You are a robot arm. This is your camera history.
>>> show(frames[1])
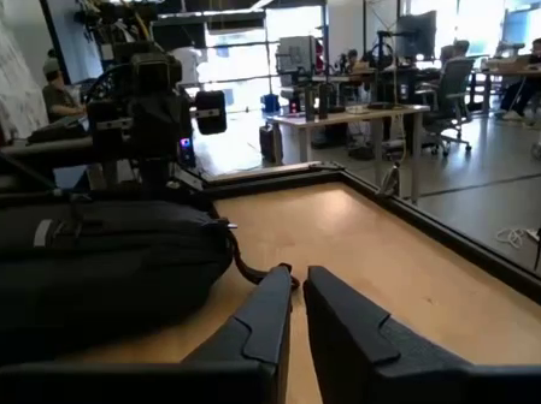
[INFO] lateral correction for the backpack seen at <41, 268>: left by 19.7 cm
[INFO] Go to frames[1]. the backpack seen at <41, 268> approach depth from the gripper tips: 19.9 cm
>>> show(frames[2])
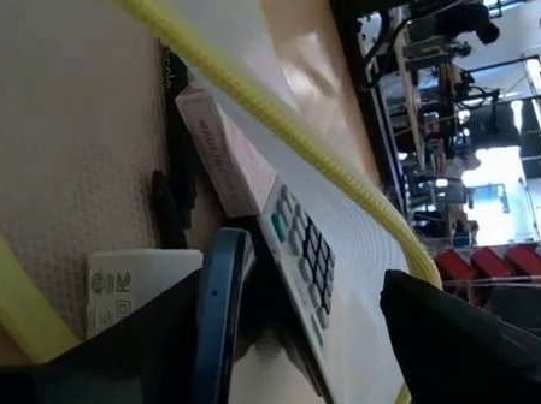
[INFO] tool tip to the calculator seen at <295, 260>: 10.9 cm
